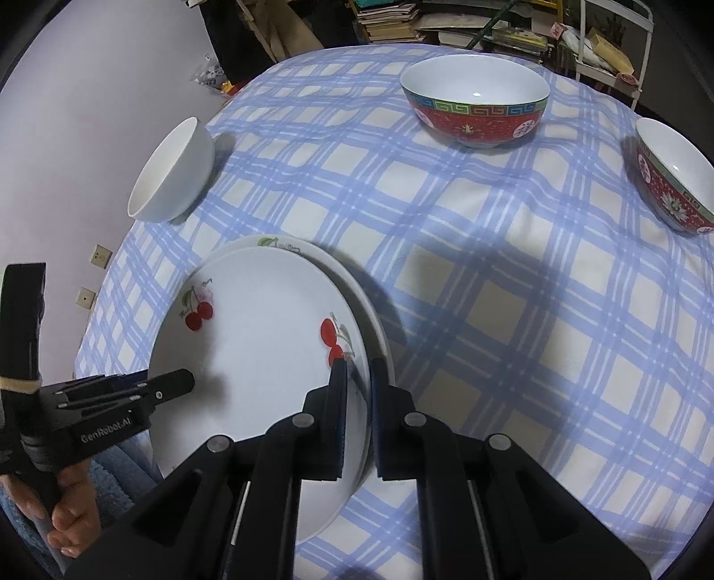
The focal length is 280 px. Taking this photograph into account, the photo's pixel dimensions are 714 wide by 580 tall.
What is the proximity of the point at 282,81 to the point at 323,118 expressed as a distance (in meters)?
0.18

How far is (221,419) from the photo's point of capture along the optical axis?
6.60 inches

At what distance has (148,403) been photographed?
0.398 ft

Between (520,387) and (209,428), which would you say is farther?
(209,428)

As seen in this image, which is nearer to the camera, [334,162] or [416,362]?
[416,362]

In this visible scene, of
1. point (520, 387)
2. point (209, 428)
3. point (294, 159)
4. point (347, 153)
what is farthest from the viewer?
point (294, 159)

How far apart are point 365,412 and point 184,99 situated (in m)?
1.29

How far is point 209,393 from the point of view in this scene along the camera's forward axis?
0.571 ft

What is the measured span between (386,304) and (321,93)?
10.73 inches

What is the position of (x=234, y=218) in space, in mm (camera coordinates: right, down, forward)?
(-111, -71, 229)

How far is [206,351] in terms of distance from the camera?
7.17 inches

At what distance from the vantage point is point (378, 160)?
18.9cm

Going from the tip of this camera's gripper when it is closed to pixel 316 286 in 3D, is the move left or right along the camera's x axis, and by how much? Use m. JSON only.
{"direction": "left", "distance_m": 0.022}

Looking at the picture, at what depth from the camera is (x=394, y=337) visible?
0.509 ft

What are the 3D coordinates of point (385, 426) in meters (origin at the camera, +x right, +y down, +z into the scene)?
(0.009, 0.039, 0.076)

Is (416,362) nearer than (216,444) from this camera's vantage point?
No

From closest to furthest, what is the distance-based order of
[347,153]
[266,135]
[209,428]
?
1. [209,428]
2. [347,153]
3. [266,135]

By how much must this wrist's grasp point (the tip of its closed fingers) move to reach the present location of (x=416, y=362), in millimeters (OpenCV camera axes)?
(32, 1, 18)

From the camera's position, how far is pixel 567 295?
5.02 inches

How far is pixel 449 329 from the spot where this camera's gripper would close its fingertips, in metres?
0.06

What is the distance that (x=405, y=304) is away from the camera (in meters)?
0.16

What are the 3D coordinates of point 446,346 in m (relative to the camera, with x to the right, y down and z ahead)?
(0.049, 0.028, 0.144)

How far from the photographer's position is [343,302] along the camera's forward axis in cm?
12.6

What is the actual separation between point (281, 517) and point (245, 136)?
0.35 meters

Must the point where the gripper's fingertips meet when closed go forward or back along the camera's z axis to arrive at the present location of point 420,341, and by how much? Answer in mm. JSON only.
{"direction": "forward", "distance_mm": 21}

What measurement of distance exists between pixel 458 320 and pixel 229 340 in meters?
0.15

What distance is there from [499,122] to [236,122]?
13.34 inches
